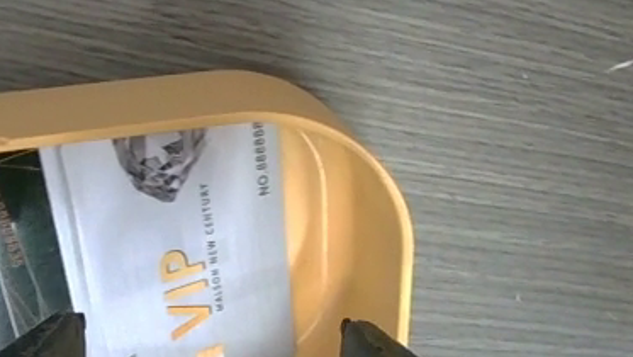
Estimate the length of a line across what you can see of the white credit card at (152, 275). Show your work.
Real size ≈ 5.6 cm
Edge pixels: (70, 286), (287, 258)
Size in pixels = √((287 − 70)² + (286 − 258)²) = 219 px
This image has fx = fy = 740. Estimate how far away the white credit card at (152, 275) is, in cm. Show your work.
Depth = focal length × real size ÷ size in pixels = 740 × 5.6 ÷ 219 = 18.9 cm
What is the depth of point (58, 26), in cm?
17.4
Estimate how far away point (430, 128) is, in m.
0.198
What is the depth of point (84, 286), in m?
0.183
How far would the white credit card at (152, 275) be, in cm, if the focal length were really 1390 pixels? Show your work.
Depth = focal length × real size ÷ size in pixels = 1390 × 5.6 ÷ 219 = 35.5 cm
